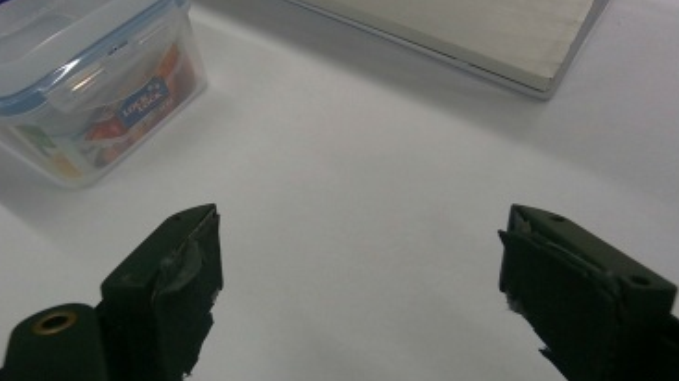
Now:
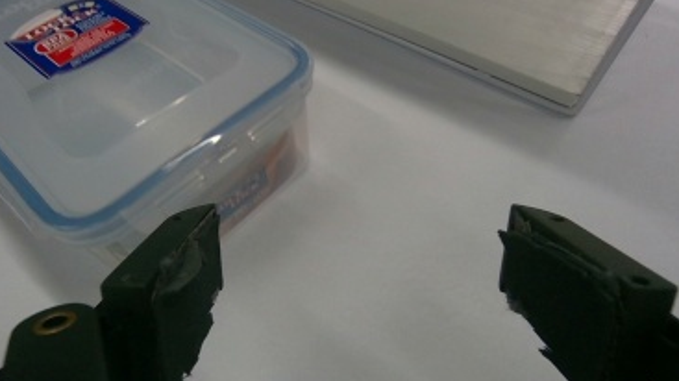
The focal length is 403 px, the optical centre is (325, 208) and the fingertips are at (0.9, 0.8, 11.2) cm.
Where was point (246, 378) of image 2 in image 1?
[237, 369]
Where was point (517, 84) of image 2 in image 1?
[491, 70]
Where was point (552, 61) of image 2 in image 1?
[526, 48]
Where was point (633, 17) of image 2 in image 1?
[597, 3]
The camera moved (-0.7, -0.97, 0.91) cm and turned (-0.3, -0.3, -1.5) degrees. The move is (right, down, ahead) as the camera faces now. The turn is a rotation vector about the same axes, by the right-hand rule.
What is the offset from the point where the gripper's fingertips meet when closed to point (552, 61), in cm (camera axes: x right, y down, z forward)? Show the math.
Match in image 1: (526, 48)
Lens distortion: small
Corrected for the turn = (526, 48) rotated by (0.3, 0.3, 1.5) degrees = (533, 50)
Disparity in x = 533 - 552 = -19 px
Pixels from centre = 533 - 325 = 208 px
Depth = (focal length * move right - pixels from centre * move ahead) / disparity = (403 * (-0.7) - 208 * 0.91) / (-19) = (-282.1 - 189.28) / (-19) = -471.38 / (-19) = 24.8 cm
Right of the camera = (x - centre x) * depth / focal length = (552 - 325) * 24.8 / 403 = 14.0 cm
Down from the camera = (y - centre y) * depth / focal length = (61 - 208) * 24.8 / 403 = -9.0 cm
From the fingertips = (right, down, depth) - fingertips = (14.0, -9.0, 24.8) - (0.9, 0.8, 11.2) = (13.1, -9.8, 13.6) cm
Between the fingers? no
